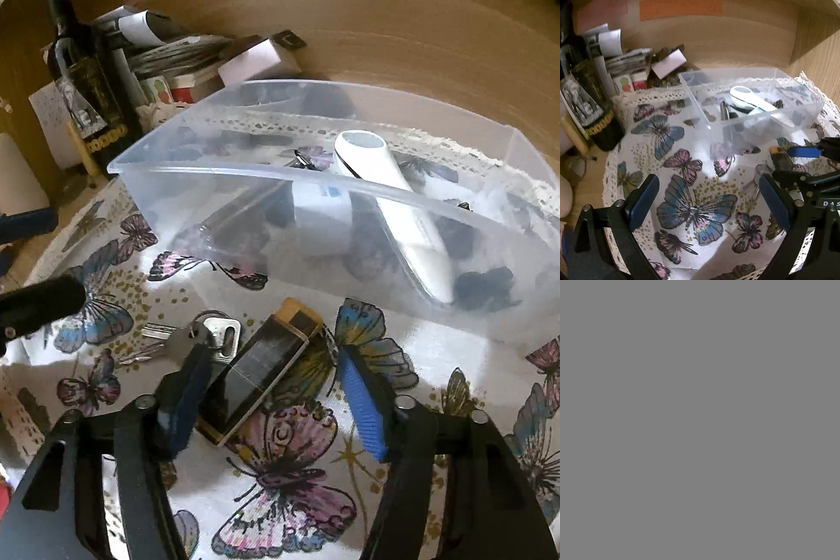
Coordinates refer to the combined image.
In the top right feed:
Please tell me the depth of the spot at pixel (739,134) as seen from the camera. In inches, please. about 6.0 in
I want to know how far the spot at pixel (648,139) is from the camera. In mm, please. about 206 mm
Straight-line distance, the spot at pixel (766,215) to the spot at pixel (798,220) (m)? about 0.100 m
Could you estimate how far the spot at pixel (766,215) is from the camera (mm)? about 128 mm
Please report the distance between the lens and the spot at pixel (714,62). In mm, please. about 334 mm
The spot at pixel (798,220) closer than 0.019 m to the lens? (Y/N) N
